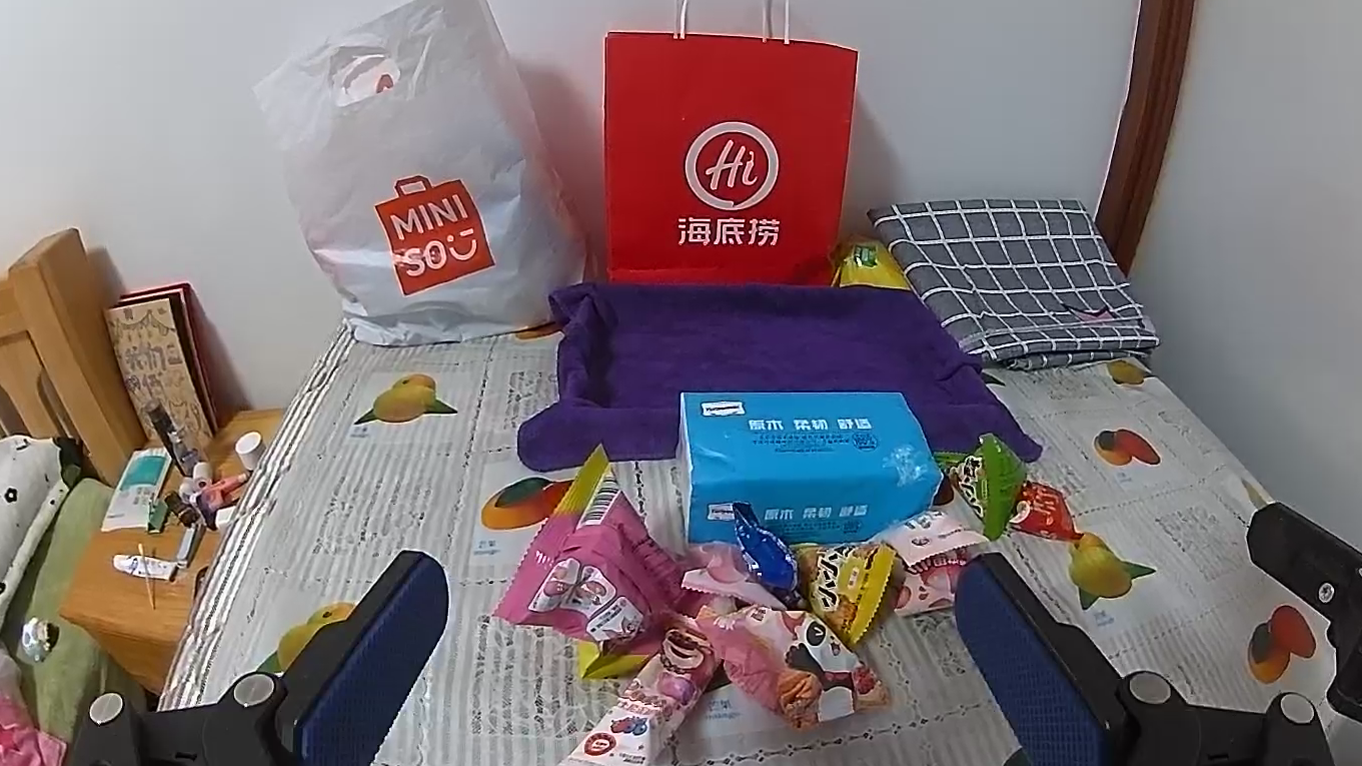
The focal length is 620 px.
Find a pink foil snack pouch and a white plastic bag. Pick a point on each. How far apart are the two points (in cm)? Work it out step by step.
Pink foil snack pouch: pixel (593, 579), depth: about 27.0 cm
White plastic bag: pixel (421, 185), depth: about 45.4 cm
Gap in the image plane: about 31.1 cm
Depth gap = 45.4 - 27.0 = 18.4 cm
Straight-line distance = sqrt(gap in the image plane^2 + depth gap^2) = sqrt(31.1^2 + 18.4^2) = 36.1 cm
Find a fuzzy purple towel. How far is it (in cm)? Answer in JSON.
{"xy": [638, 343], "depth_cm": 55.5}
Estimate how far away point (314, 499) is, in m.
0.368
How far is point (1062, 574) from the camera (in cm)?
34.7
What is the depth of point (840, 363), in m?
0.543
